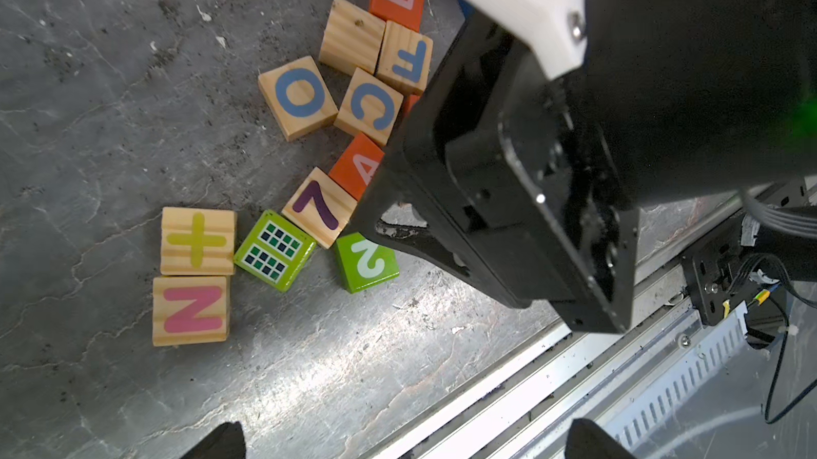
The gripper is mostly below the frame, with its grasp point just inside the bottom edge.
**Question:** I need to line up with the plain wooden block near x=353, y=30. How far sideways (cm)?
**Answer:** Roughly 2.8 cm left.

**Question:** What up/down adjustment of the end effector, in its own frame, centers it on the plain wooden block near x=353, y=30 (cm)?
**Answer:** Go 10.4 cm up.

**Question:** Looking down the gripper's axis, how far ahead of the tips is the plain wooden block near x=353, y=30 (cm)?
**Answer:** Something like 15.3 cm.

